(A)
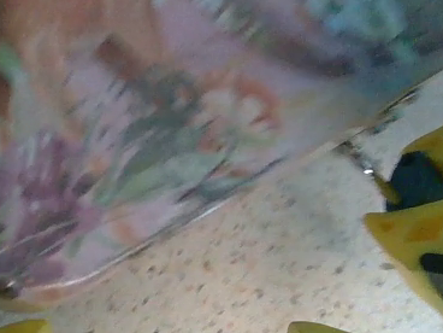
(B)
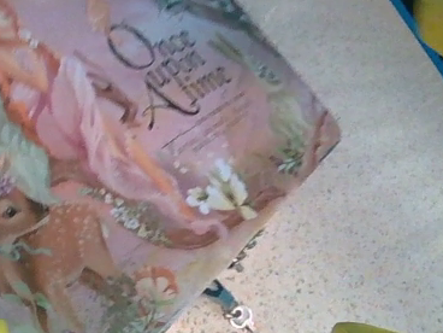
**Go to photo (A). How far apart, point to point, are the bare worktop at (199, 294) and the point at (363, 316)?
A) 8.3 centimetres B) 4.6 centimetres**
A)

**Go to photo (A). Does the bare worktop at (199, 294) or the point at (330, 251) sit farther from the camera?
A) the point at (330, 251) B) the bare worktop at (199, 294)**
A)

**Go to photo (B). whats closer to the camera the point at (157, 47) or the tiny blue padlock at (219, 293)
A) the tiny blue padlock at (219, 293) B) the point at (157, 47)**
B)

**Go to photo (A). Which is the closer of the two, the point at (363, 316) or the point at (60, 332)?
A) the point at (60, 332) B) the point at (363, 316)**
A)

